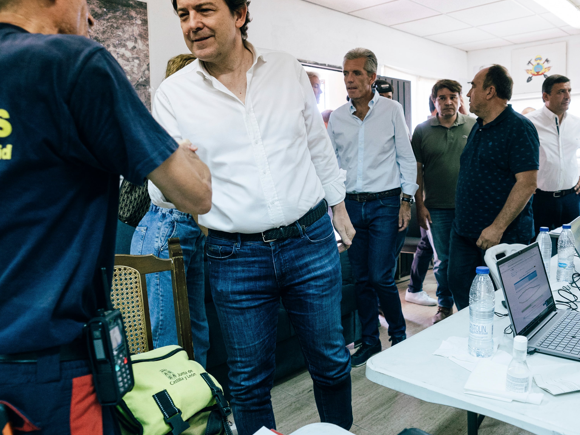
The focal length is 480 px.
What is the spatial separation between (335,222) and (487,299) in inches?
22.9

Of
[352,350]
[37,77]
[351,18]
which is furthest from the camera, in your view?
[351,18]

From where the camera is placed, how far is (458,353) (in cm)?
118

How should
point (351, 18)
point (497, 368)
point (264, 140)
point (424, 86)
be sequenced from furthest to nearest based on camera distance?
point (424, 86)
point (351, 18)
point (264, 140)
point (497, 368)

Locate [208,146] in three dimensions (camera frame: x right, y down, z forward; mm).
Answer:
(-224, -202, 1384)

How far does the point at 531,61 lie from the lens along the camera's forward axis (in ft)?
20.6

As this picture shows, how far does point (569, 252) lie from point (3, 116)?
2.16 m

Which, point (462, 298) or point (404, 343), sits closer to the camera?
point (404, 343)

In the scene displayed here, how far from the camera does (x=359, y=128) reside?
278 centimetres

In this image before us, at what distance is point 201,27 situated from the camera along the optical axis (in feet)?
4.37

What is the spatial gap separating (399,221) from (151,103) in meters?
2.02

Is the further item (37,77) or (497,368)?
(497,368)

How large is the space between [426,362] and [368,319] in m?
1.64

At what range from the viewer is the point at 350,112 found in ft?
9.42

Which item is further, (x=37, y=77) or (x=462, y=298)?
(x=462, y=298)

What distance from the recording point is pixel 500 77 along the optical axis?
2.22 meters

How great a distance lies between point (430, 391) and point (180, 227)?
1.43m

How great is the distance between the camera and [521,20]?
5165mm

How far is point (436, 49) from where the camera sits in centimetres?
623

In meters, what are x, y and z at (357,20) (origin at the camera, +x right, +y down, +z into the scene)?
(0.74, -2.12, 5.08)

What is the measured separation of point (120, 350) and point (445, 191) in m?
2.75

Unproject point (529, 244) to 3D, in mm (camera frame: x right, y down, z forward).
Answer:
(764, 87, 1450)

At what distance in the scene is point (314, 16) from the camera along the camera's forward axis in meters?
4.64
